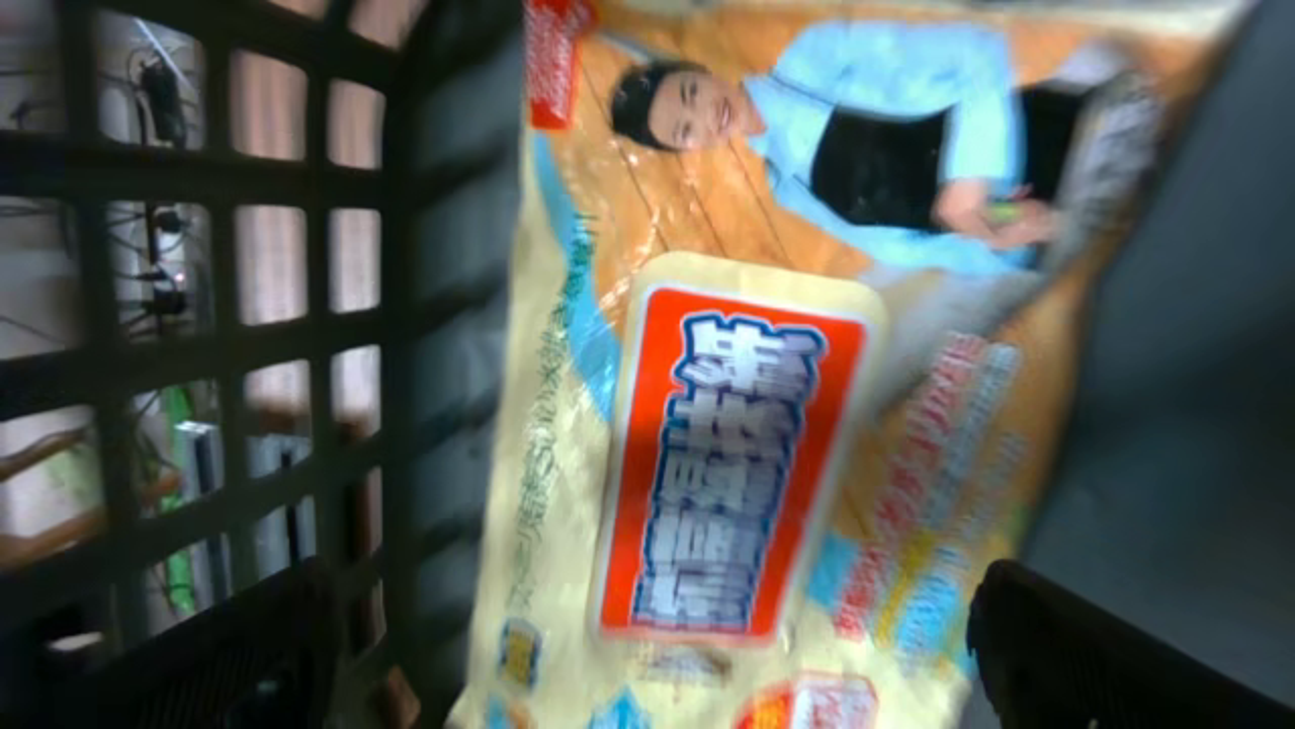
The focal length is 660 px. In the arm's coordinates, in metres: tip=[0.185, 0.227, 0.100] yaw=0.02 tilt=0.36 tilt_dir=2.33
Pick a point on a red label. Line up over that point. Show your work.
Red label: at (731, 428)
Spot straight below the gripper: (702, 481)
Offset right in the picture ≈ 0.006 m
Offset up in the picture ≈ 0.013 m
Picture right, in the arm's axes = (cos(yaw), sin(yaw)) = (cos(0.02), sin(0.02)) = (1.000, 0.020)
Picture up, in the arm's axes = (-sin(yaw), cos(yaw)) = (-0.020, 1.000)
Move = offset right · picture right + offset up · picture up = 0.006 · (1.000, 0.020) + 0.013 · (-0.020, 1.000) = (0.006, 0.013) m
Goal = tip + move = (0.185, 0.227) + (0.006, 0.013) = (0.191, 0.240) m
Length of the move = √(0.006² + 0.013²) = 0.014 m
Lined up before moving (within 0.02 m)? 0.014 < 0.02, so yes
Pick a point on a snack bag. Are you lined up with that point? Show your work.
Snack bag: at (893, 150)
Spot straight below the gripper: (702, 481)
Offset right in the picture ≈ 0.033 m
Offset up in the picture ≈ 0.067 m
Picture right, in the arm's axes = (cos(yaw), sin(yaw)) = (cos(0.02), sin(0.02)) = (1.000, 0.020)
Picture up, in the arm's axes = (-sin(yaw), cos(yaw)) = (-0.020, 1.000)
Move = offset right · picture right + offset up · picture up = 0.033 · (1.000, 0.020) + 0.067 · (-0.020, 1.000) = (0.032, 0.068) m
Goal = tip + move = (0.185, 0.227) + (0.032, 0.068) = (0.217, 0.295) m
Length of the move = √(0.032² + 0.068²) = 0.075 m
Lined up (within 0.02 m)? 0.075 ≥ 0.02, so no
